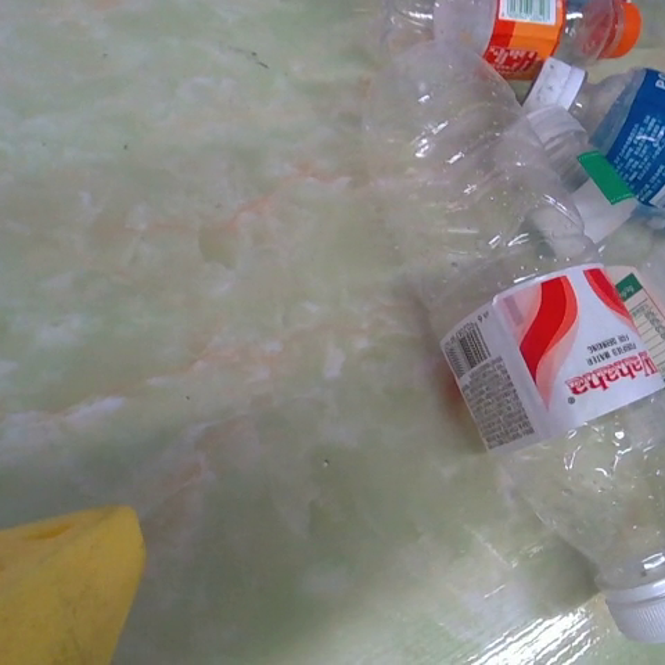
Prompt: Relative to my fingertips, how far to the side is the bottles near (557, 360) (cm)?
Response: Right by 4.6 centimetres

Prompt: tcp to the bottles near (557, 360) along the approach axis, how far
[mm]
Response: Roughly 78 millimetres

